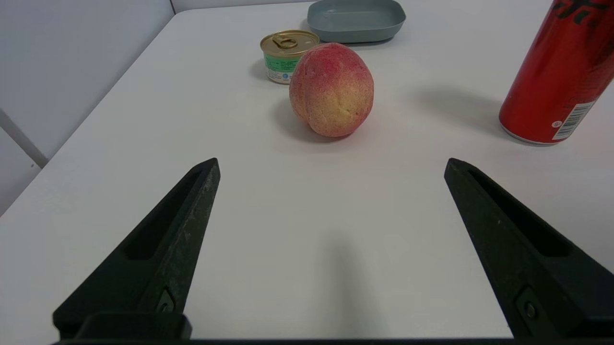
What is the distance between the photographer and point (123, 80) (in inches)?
15.25

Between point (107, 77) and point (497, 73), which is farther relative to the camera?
point (107, 77)

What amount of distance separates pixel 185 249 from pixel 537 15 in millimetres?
571

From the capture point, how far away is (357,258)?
0.634ft

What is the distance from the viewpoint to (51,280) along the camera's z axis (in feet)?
0.645

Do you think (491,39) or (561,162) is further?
(491,39)

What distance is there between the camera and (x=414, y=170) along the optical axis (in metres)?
0.243

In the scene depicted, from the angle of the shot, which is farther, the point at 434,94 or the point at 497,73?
the point at 497,73

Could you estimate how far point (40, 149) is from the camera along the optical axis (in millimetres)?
277

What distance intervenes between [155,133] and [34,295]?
162 mm

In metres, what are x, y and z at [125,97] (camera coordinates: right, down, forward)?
(-0.211, -0.090, 0.357)

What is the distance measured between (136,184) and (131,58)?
0.267 m

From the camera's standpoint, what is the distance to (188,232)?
3.54 inches

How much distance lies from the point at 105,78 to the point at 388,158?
350 millimetres

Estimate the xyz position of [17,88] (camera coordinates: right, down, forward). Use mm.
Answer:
(-243, -72, 258)

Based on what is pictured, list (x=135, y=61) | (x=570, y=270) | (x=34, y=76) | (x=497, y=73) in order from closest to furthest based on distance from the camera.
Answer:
(x=570, y=270), (x=34, y=76), (x=497, y=73), (x=135, y=61)

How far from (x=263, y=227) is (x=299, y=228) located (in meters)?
0.025

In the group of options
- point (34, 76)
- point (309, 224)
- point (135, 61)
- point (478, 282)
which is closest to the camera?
point (478, 282)

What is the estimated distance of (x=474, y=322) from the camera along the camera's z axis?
162mm

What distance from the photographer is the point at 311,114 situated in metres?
0.249

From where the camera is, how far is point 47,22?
0.958ft

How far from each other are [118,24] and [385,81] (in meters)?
0.355

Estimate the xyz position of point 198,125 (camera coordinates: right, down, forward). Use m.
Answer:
(-0.107, -0.049, 0.307)
